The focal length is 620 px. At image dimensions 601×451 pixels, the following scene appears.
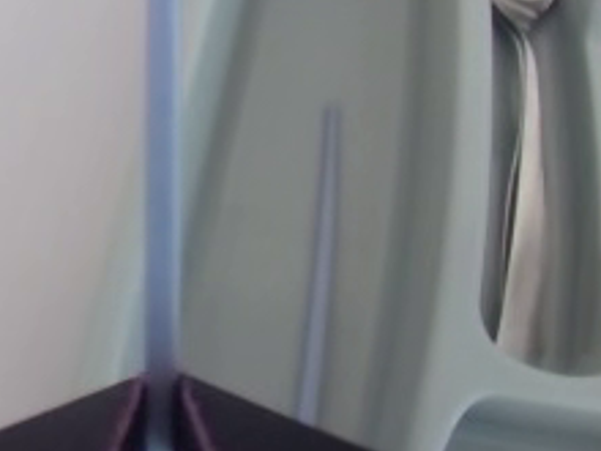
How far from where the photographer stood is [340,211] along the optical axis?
0.21 metres

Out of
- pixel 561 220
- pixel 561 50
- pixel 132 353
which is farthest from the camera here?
pixel 561 50

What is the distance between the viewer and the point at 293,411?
7.20 inches

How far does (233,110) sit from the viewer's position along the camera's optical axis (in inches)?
8.51

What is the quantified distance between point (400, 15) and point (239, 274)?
0.13 metres

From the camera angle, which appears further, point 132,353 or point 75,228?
point 75,228

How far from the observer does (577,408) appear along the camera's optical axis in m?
0.15

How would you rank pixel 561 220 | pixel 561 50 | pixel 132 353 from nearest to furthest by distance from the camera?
pixel 132 353, pixel 561 220, pixel 561 50

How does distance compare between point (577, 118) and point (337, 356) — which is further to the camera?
point (577, 118)

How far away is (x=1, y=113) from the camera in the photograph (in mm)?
211

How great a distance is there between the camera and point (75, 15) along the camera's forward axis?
231 mm

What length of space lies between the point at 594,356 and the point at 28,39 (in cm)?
23.4

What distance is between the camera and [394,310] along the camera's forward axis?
190 mm

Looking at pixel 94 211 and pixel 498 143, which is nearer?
pixel 94 211

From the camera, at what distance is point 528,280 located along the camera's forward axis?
20.2 cm

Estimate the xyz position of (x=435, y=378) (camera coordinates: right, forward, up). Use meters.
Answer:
(0.034, 0.146, -0.037)

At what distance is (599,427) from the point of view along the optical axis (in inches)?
6.06

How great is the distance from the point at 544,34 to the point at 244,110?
134mm

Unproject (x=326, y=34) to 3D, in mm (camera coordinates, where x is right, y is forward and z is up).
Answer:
(12, 234, 74)

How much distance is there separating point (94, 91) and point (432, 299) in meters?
0.14

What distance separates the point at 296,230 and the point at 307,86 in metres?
0.06

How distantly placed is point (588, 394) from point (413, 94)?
12.2 centimetres

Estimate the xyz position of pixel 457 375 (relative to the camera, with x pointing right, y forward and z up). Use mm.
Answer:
(40, 147, -36)
